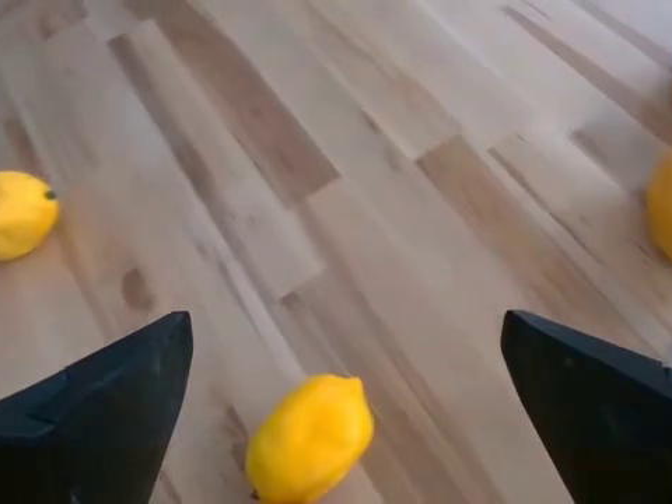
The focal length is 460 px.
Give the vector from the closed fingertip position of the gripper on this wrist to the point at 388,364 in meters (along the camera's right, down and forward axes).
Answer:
(0.024, 0.045, 0.150)

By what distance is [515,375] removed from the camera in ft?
0.342

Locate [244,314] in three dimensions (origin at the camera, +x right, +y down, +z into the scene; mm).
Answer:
(-56, 38, 276)

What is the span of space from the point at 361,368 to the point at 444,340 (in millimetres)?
49

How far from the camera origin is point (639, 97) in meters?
0.312

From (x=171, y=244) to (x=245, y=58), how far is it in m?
0.163

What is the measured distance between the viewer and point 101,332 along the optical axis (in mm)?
278

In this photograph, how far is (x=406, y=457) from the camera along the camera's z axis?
240 mm

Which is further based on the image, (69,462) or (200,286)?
(200,286)

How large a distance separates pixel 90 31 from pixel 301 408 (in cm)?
37.1

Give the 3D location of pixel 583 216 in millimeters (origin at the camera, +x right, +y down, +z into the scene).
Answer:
(150, -22, 283)

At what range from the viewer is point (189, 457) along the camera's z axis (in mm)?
247

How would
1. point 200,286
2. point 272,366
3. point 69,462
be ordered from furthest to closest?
1. point 200,286
2. point 272,366
3. point 69,462

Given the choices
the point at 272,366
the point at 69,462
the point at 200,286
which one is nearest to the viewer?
the point at 69,462

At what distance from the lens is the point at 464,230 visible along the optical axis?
0.938 ft

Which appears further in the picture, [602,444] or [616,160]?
[616,160]

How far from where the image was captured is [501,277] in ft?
0.896

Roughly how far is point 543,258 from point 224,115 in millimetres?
239

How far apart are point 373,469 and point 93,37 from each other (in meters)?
0.402

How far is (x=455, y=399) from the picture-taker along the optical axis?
24.9 cm

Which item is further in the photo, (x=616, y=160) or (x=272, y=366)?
(x=616, y=160)

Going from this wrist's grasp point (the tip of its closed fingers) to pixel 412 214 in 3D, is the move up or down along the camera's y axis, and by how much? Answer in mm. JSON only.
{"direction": "up", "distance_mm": 43}

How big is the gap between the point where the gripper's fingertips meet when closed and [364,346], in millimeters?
159

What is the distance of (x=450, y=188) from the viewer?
0.298m

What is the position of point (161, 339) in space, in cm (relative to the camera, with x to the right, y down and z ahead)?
(-3.4, 1.7, 8.6)

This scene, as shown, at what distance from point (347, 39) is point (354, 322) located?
8.74 inches

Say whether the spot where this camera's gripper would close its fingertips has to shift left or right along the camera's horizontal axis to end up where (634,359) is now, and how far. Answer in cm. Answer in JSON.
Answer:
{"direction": "right", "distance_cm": 4.7}
